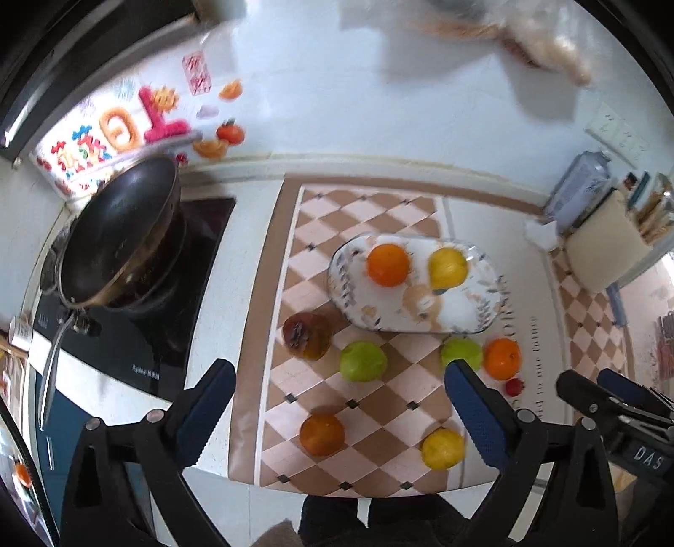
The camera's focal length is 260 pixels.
(1) What's the spatial distance between the oval patterned plate at pixel (476, 312) and the induction hob at pixel (139, 354)?
(1) 41.5 in
(2) 12.1 in
(3) 22.4 in
(4) 76.7 in
Solution: (3)
(2) Which one's nearer, the dark brown fruit at pixel (306, 341) or the black pan at pixel (122, 236)?
(1) the dark brown fruit
(2) the black pan
Solution: (1)
(3) I need the actual distance from the point at (440, 439) to the point at (498, 140), not the on-screen one.
(1) 11.4 in
(2) 20.5 in
Solution: (2)
(4) What distance is there between the small red fruit at pixel (514, 386) and the yellow fruit at pixel (442, 447)?
(1) 3.5 in
(2) 6.0 in
Solution: (2)
(5) Calculate the distance from the black pan at pixel (122, 236) to the point at (355, 287).
(1) 11.3 in
(2) 6.8 in
(3) 30.8 in
(4) 18.7 in
Solution: (4)
(6) If I'm looking through this camera, how far away is the induction hob at pixel (139, 354)?
(1) 6.9 in
(2) 13.4 in
(3) 3.6 in
Solution: (2)
